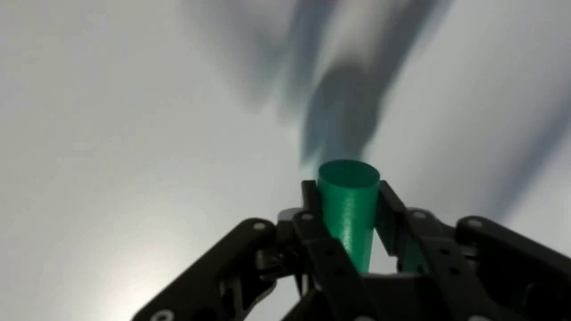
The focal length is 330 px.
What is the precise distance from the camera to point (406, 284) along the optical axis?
0.093m

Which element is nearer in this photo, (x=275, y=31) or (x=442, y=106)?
(x=275, y=31)

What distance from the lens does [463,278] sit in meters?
0.086

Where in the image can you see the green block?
(350, 209)

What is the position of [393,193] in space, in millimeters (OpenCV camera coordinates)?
(49, 14, 151)

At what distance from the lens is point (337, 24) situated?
154 mm

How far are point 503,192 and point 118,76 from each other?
26.5cm

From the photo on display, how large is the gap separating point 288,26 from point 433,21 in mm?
79

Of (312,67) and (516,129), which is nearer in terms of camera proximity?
(312,67)

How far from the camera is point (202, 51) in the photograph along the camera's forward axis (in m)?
0.140

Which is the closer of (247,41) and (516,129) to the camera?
(247,41)

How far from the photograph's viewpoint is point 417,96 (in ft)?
0.609

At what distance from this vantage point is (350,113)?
17.7cm

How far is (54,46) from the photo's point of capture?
0.123m

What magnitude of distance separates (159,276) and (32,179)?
79 mm

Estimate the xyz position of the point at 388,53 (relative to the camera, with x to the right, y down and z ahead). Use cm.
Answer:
(5.3, -5.6, 16.9)

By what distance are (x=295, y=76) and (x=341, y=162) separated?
0.158ft

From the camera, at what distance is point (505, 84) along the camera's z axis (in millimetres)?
203
